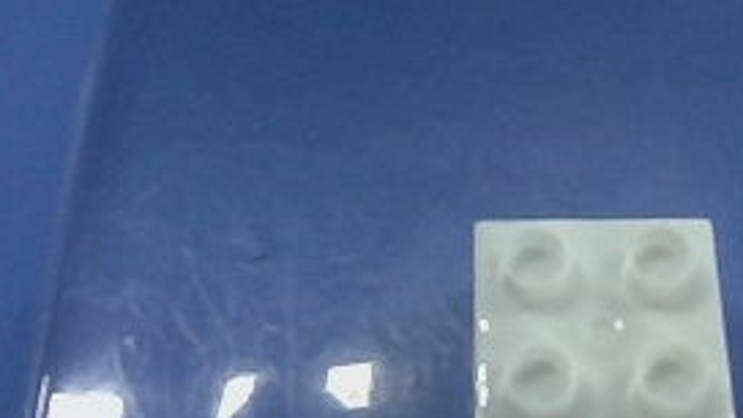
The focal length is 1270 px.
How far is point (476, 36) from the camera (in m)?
0.21
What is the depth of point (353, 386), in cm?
17.8
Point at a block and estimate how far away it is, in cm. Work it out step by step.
Location: (599, 318)
Edge pixels: (477, 339), (722, 335)
Size in pixels = √((722 - 477)² + (339 - 335)²) = 245 px
Actual size ≈ 3.1 cm
Distance = focal length × actual size / size in pixels = 1270 × 3.1 / 245 = 16.1 cm
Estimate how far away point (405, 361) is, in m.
0.18
